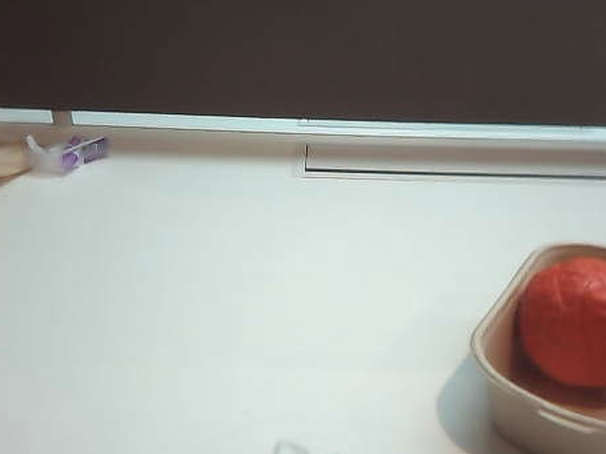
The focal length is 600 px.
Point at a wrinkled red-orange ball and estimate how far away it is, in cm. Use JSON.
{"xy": [589, 325], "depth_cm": 32.0}
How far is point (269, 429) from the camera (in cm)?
32.7
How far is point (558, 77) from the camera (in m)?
0.74
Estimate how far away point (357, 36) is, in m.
0.72
